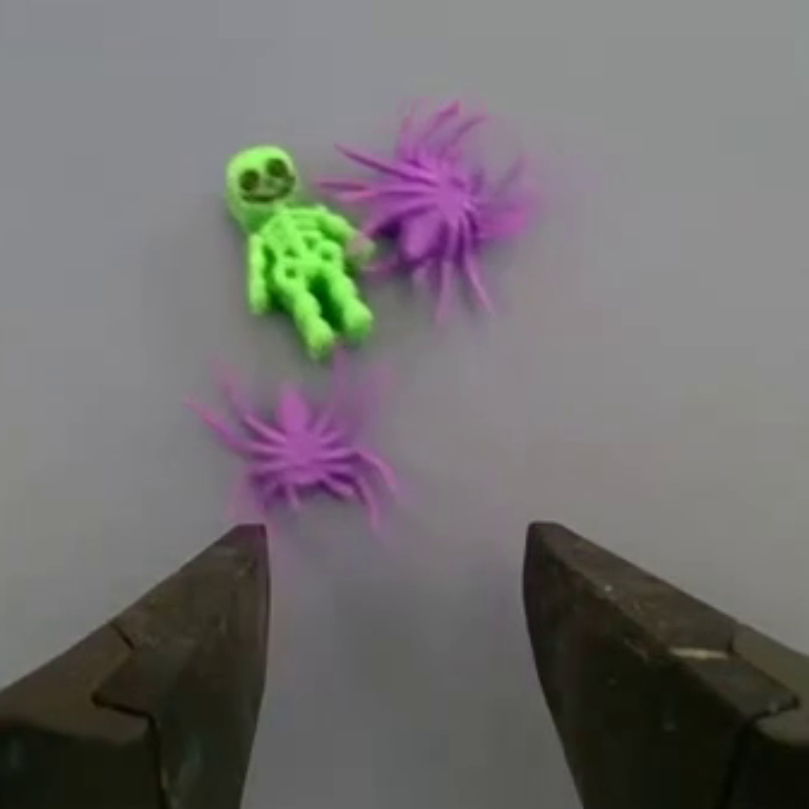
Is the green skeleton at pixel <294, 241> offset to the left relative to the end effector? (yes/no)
Yes
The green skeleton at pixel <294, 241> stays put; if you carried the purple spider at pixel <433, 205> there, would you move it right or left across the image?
Left
